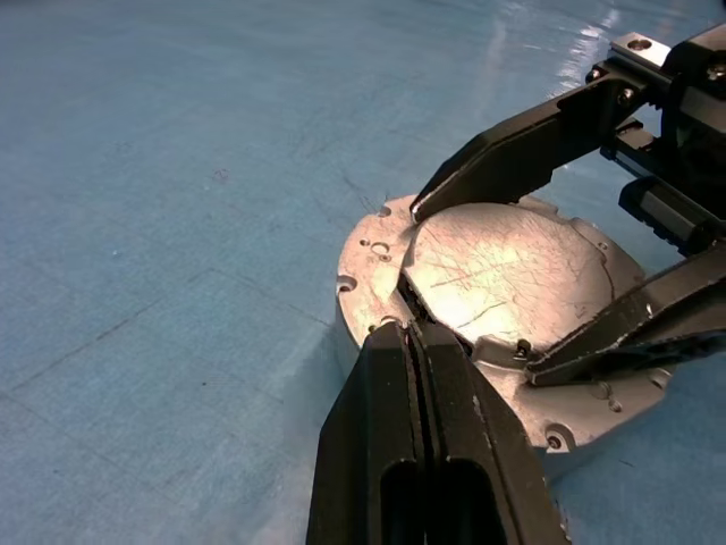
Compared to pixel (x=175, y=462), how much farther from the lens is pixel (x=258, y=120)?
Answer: 5.2 inches
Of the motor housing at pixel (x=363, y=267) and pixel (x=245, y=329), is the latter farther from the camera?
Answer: Yep
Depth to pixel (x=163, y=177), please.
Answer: 8.1 inches
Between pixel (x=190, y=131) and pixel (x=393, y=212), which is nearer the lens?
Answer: Pixel (x=393, y=212)
